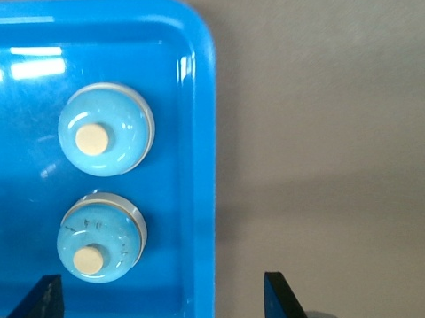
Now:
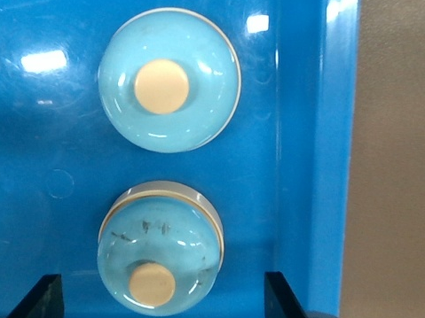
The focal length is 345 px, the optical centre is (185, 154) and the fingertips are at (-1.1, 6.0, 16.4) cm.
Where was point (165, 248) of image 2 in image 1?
[97, 237]
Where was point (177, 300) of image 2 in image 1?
[105, 271]
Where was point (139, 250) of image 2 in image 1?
[81, 238]
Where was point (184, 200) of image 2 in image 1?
[115, 206]
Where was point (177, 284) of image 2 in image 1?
[104, 260]
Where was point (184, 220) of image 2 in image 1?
[111, 219]
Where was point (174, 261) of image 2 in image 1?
[103, 246]
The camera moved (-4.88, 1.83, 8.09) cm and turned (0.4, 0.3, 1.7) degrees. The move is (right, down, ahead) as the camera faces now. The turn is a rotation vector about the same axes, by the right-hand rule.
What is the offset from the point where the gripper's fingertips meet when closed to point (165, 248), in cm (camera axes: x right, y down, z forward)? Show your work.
In image 1: (97, 237)
Lens distortion: small
Corrected for the turn = (97, 237) rotated by (-0.4, -0.3, -1.7) degrees = (97, 242)
Shift in x = 97 − 165 = -68 px
Pixels from centre = 97 − 185 = -88 px
Depth = (focal length × move right − pixels from centre × move ahead) / shift = (345 × (-4.88) − (-88) × 8.09) / (-68) = (-1683.6 − (-711.92)) / (-68) = -971.68 / (-68) = 14.3 cm
Right of the camera = (x − centre x) × depth / focal length = (165 − 185) × 14.3 / 345 = -0.8 cm
Down from the camera = (y − centre y) × depth / focal length = (248 − 154) × 14.3 / 345 = 3.9 cm
From the fingertips = (right, down, depth) − fingertips = (-0.8, 3.9, 14.3) − (-1.1, 6.0, 16.4) = (0.3, -2.1, -2.1) cm
Would closing now pinch that exact spot? no
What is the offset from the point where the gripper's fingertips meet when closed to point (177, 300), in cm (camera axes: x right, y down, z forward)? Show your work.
In image 1: (105, 271)
Lens distortion: small
Corrected for the turn = (105, 271) rotated by (-0.4, -0.3, -1.7) degrees = (106, 276)
Shift in x = 106 − 177 = -71 px
Pixels from centre = 106 − 185 = -79 px
Depth = (focal length × move right − pixels from centre × move ahead) / shift = (345 × (-4.88) − (-79) × 8.09) / (-71) = (-1683.6 − (-639.11)) / (-71) = -1044.49 / (-71) = 14.7 cm
Right of the camera = (x − centre x) × depth / focal length = (177 − 185) × 14.7 / 345 = -0.3 cm
Down from the camera = (y − centre y) × depth / focal length = (300 − 154) × 14.7 / 345 = 6.2 cm
From the fingertips = (right, down, depth) − fingertips = (-0.3, 6.2, 14.7) − (-1.1, 6.0, 16.4) = (0.8, 0.2, -1.7) cm
Would closing now pinch that exact spot? yes
